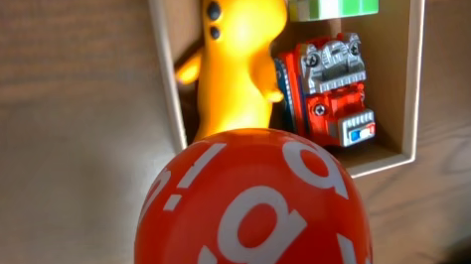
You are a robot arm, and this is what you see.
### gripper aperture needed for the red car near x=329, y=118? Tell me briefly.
The red car near x=329, y=118 measures 2.7 inches across.

